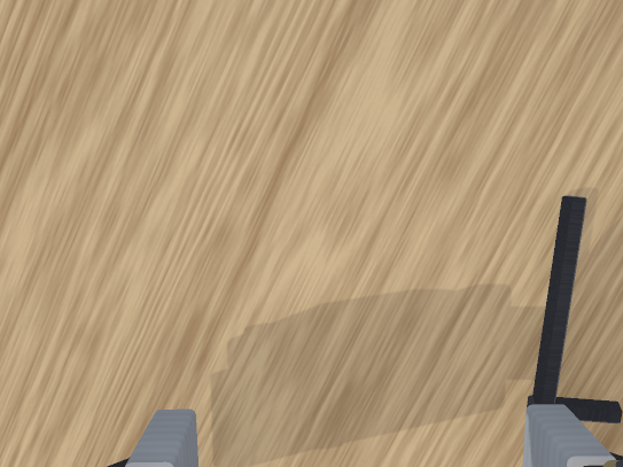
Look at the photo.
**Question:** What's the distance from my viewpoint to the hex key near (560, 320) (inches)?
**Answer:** 4.8 inches

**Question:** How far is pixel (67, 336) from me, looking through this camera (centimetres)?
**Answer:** 13.0 centimetres

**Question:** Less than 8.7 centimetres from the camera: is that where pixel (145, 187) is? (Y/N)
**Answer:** N

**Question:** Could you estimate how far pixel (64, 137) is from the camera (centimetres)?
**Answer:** 12.3 centimetres

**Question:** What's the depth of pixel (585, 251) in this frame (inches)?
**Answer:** 4.9 inches

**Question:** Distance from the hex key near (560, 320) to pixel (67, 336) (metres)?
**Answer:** 0.107 metres

